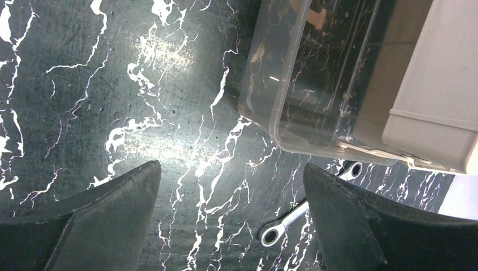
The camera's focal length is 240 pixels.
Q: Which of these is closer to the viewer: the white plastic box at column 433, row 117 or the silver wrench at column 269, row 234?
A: The white plastic box.
